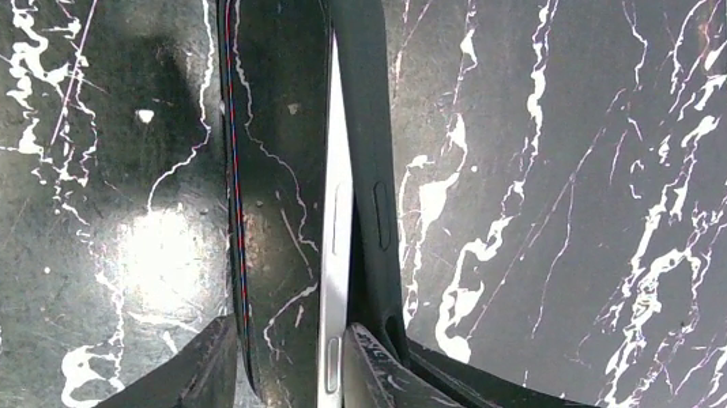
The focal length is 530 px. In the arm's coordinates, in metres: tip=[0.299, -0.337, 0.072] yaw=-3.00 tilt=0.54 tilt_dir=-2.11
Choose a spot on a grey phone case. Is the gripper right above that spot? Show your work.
Grey phone case: pixel (370, 138)
Spot straight below the gripper: (283, 321)
Offset right in the picture ≈ 0.018 m
Offset up in the picture ≈ 0.055 m
Picture right, in the arm's axes = (cos(yaw), sin(yaw)) = (cos(-3.00), sin(-3.00)) = (-0.990, -0.141)
Picture up, in the arm's axes = (-sin(yaw), cos(yaw)) = (0.141, -0.990)
Move = offset right · picture right + offset up · picture up = 0.018 · (-0.990, -0.141) + 0.055 · (0.141, -0.990) = (-0.010, -0.057) m
Target = tip + move = (0.299, -0.337) + (-0.010, -0.057) = (0.289, -0.394) m
Distance to move = √((-0.010)² + (-0.057)²) = 0.058 m
Lined up (within 0.02 m)? 0.058 ≥ 0.02, so no
